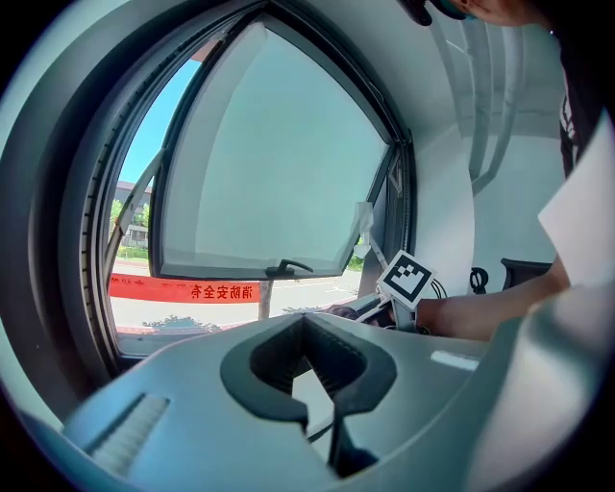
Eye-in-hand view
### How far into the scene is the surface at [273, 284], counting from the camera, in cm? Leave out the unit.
396.1

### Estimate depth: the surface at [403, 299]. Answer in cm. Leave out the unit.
16.7

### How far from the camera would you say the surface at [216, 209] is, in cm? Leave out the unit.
35.1

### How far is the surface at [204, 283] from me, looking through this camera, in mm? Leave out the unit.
3193

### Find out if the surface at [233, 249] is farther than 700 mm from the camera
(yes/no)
no

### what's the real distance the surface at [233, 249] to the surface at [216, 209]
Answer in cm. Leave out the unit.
13.2

